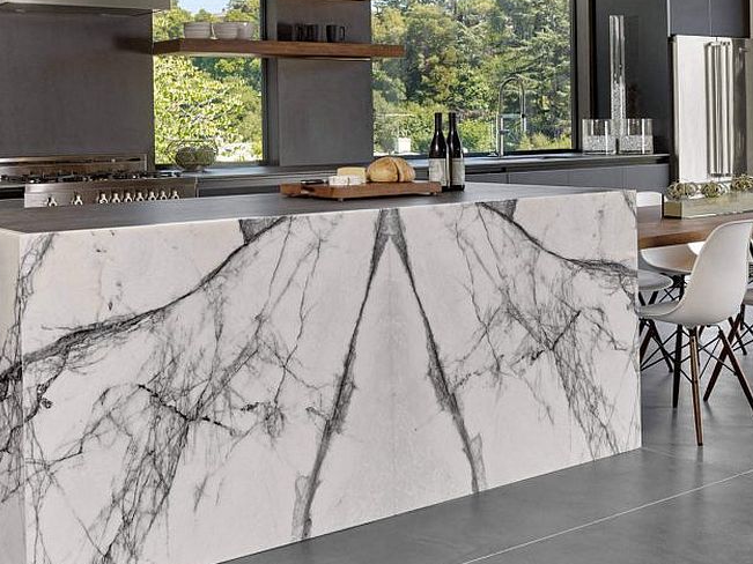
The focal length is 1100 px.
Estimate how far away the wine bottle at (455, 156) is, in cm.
380.8
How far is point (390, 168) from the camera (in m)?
3.621
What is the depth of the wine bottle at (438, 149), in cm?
381.6
